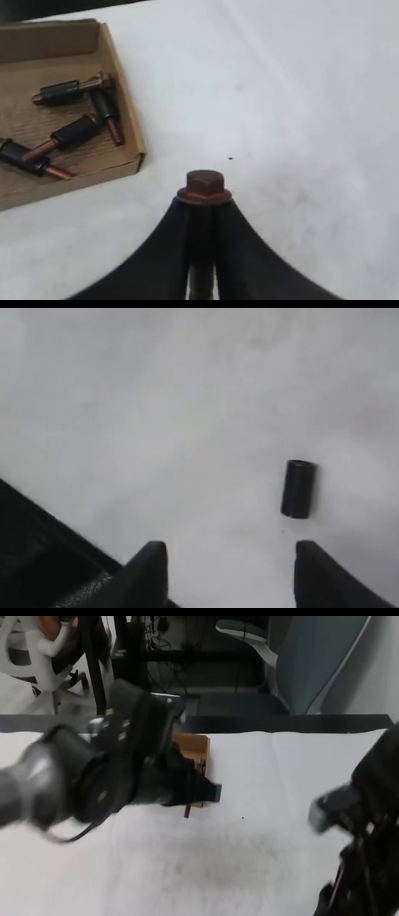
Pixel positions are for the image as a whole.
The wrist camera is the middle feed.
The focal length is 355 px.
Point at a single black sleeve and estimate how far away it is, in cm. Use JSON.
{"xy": [297, 488], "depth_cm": 22.3}
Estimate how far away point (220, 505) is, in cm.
24.8
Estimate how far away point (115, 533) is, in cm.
27.2
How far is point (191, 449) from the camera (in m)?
0.25
